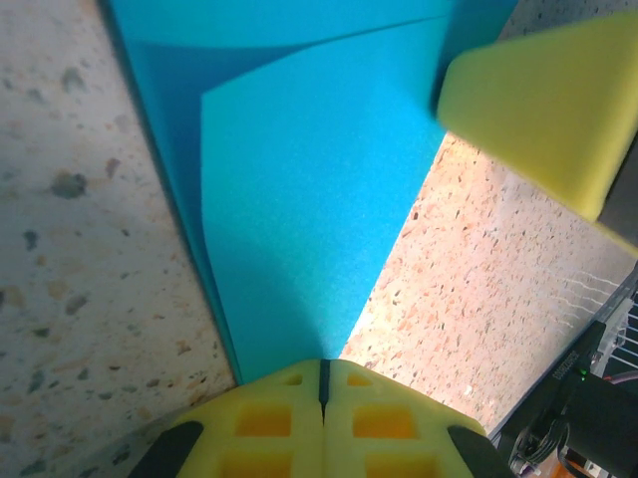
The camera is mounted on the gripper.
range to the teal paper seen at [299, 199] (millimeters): 71
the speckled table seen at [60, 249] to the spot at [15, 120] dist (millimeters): 16
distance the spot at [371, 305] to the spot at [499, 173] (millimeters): 65
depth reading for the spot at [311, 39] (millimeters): 61
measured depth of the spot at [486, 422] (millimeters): 226
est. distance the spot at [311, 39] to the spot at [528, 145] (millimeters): 45
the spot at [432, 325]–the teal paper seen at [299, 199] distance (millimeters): 80
